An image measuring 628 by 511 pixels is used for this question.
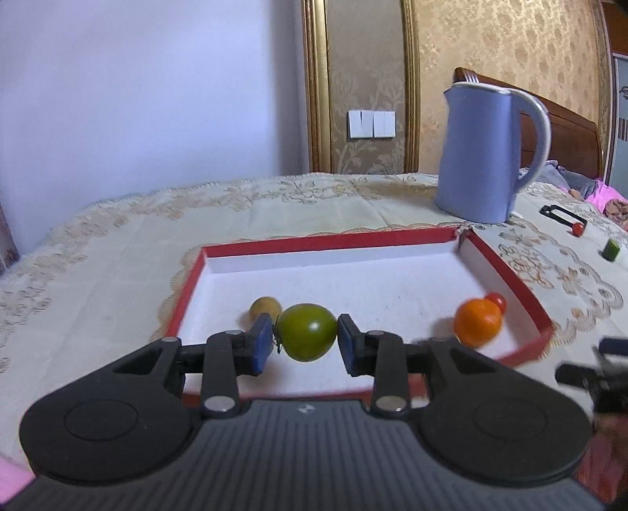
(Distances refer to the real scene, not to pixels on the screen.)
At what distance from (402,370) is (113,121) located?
1002mm

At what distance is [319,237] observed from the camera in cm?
31.7

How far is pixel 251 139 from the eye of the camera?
2.880 ft

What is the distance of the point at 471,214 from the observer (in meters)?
0.42

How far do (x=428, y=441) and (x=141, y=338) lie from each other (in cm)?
26.3

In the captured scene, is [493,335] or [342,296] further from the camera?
[342,296]

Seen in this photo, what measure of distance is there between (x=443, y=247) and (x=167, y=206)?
1.585 feet

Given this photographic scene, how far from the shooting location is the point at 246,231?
1.375 ft

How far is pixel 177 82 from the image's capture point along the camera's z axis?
2.391ft

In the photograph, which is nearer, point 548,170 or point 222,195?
point 222,195

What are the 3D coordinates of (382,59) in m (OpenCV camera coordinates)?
(0.245, -0.609, 0.778)

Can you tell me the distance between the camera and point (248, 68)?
771 millimetres

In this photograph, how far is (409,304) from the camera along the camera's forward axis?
0.867 feet

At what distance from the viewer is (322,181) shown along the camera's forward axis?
616 millimetres

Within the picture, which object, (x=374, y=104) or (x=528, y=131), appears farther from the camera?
(x=528, y=131)

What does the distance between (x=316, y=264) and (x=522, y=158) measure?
1.29m

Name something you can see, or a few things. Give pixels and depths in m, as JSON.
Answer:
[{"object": "round green tomato", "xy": [307, 332], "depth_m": 0.141}]

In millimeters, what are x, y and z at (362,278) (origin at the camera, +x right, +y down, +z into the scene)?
(59, 31, 300)
